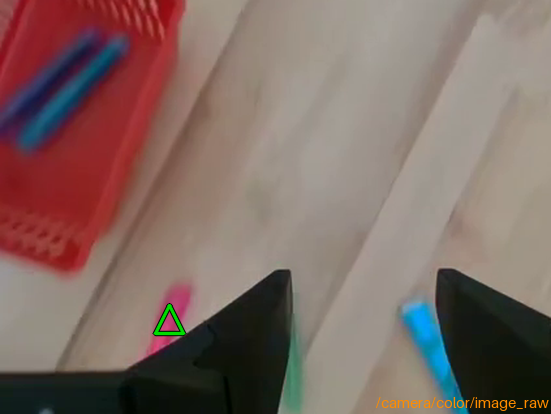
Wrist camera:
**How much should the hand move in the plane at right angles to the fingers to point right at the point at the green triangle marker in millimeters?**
111 left; 95 down

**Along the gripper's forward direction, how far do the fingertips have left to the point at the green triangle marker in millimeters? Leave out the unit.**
132

